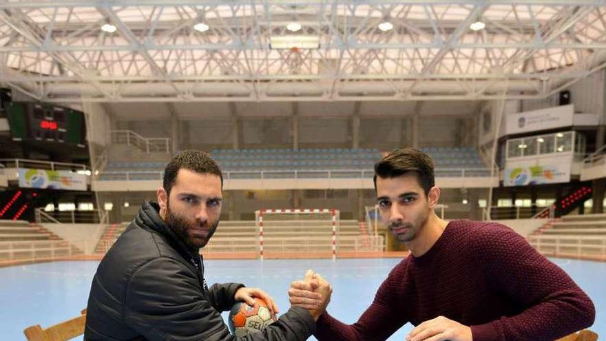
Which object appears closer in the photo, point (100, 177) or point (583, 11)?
point (583, 11)

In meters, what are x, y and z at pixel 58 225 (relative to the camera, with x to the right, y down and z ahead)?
(-14.01, 3.16, 21.41)

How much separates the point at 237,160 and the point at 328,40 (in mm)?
15393

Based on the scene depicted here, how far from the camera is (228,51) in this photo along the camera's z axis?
901 inches

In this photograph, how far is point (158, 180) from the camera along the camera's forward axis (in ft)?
79.3

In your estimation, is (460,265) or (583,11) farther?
(583,11)

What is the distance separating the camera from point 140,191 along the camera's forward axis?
2720 centimetres

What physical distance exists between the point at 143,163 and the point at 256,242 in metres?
12.6

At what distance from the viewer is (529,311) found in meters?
1.62

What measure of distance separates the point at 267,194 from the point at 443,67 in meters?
15.1

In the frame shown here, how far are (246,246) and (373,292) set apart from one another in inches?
475

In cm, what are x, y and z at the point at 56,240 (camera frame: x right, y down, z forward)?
(-1348, 381, 2042)

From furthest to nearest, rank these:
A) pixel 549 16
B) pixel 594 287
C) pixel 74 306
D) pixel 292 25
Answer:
1. pixel 549 16
2. pixel 292 25
3. pixel 594 287
4. pixel 74 306

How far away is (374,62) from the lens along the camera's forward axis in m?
25.1

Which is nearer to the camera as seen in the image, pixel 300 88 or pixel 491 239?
pixel 491 239

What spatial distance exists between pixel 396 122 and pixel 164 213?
2965 centimetres

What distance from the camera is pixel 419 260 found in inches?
80.7

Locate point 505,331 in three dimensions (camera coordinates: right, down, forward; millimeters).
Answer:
(861, 684, 1584)

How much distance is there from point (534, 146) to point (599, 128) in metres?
3.42

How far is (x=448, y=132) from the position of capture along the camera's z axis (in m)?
30.8

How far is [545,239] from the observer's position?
738 inches

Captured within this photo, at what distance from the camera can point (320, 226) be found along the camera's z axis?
20844 millimetres

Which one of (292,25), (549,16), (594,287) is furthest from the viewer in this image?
(549,16)
